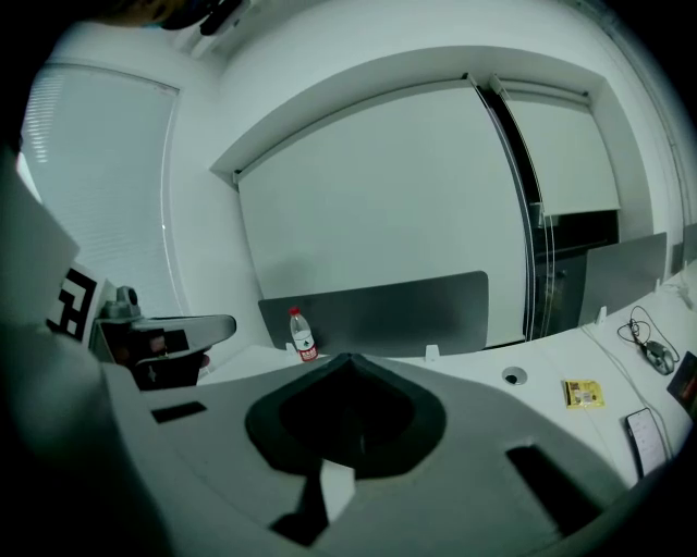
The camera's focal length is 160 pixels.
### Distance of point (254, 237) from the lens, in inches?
Roughly 33.2 inches.

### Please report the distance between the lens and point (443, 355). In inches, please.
The depth is 16.7 inches.

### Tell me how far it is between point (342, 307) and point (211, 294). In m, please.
The distance is about 0.683 metres.

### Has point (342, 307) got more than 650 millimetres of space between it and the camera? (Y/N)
N.

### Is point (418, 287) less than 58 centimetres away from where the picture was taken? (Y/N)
Y.

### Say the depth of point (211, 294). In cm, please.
Maybe 67.3 centimetres.

